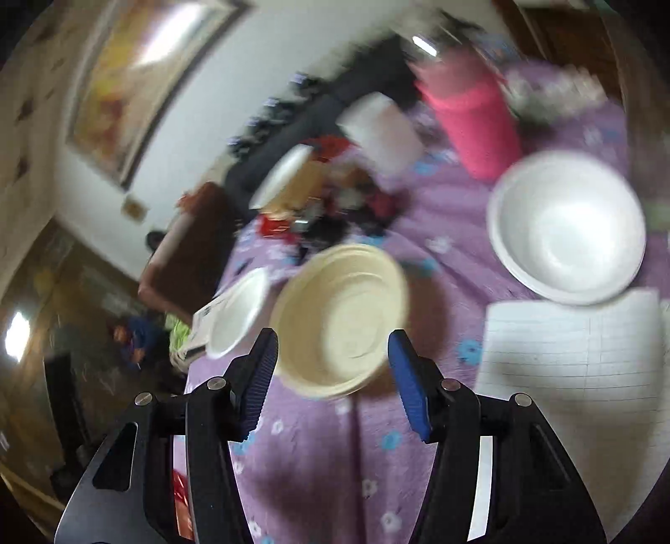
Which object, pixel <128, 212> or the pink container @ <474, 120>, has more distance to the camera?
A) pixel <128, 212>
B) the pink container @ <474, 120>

A

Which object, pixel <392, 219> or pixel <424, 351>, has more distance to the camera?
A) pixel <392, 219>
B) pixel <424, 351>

A

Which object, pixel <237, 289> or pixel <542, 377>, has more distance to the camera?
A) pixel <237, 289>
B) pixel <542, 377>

A

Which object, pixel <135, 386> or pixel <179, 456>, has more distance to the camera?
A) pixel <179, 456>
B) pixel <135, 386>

B

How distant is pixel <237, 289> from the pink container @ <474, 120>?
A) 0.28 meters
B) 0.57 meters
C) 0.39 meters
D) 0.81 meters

C

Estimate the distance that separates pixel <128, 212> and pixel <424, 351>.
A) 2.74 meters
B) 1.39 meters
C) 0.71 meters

A

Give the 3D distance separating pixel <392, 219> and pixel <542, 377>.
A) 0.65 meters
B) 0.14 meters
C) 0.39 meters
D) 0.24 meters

D

